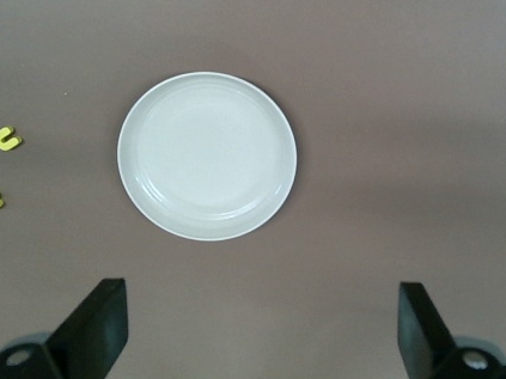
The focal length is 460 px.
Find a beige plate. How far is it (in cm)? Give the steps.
Location: (207, 156)
Endpoints: (117, 156), (297, 156)
Size in the image = 297 - 117 = 180 px
Physical size ≈ 20.1 cm
Distance from the camera = focal length × physical size / size in the image = 460 × 20.1 / 180 = 51.4 cm
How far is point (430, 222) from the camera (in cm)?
57.2
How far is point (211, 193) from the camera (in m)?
0.551
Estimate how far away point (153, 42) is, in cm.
50.9
